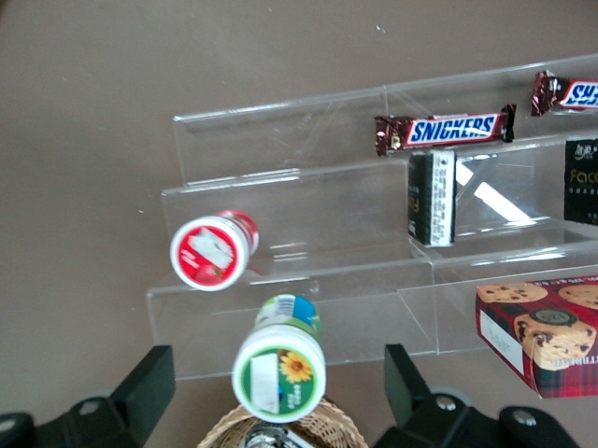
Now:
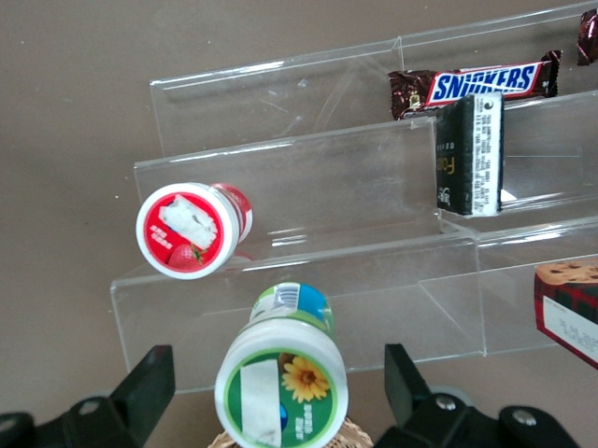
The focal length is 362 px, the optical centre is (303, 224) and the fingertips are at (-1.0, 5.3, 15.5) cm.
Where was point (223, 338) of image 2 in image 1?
[235, 335]
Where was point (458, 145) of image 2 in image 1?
[421, 190]
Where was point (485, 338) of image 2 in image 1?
[438, 340]
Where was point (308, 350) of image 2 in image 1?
[299, 347]
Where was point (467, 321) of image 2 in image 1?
[425, 327]
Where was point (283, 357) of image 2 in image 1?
[280, 352]
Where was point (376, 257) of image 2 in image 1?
[354, 276]
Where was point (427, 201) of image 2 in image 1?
[401, 228]
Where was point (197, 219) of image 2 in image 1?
[218, 246]
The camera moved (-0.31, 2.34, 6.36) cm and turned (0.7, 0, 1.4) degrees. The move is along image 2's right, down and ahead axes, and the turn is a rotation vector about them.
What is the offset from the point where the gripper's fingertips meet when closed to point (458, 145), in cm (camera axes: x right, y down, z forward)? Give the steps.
In image 1: (421, 190)
Lens distortion: small
Without the rotation = (421, 190) rotated by (-0.7, 0, -1.4) degrees = (420, 192)
Shift in y = 192 - 145 = 47 px
Pixels from centre = 192 - 224 = -32 px
Depth = (focal length × move down - pixels from centre × move ahead) / shift = (362 × 2.34 - (-32) × 6.36) / 47 = (847.08 - (-203.52)) / 47 = 1050.6 / 47 = 22.4 cm
Right of the camera = (x - centre x) × depth / focal length = (458 - 303) × 22.4 / 362 = 9.6 cm
Down from the camera = (y - centre y) × depth / focal length = (145 - 224) × 22.4 / 362 = -4.9 cm
Offset = (right, down, depth) - fingertips = (9.6, -4.9, 22.4) - (-1.0, 5.3, 15.5) = (10.6, -10.2, 6.9) cm
Between the fingers? no
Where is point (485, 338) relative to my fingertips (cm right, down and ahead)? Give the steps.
In image 1: (438, 340)
Lens distortion: small
Without the rotation = (438, 340) rotated by (-0.7, 0, -1.4) degrees = (441, 342)
Shift in x = 441 - 485 = -44 px
Pixels from centre = 441 - 303 = 138 px
Depth = (focal length × move right - pixels from centre × move ahead) / shift = (362 × (-0.31) - 138 × 6.36) / (-44) = (-112.22 - 877.68) / (-44) = -989.9 / (-44) = 22.5 cm
Right of the camera ≈ 11.5 cm
Down from the camera ≈ 7.2 cm
Offset = (right, down, depth) - fingertips = (11.5, 7.2, 22.5) - (-1.0, 5.3, 15.5) = (12.5, 1.9, 7.0) cm
Between the fingers? no
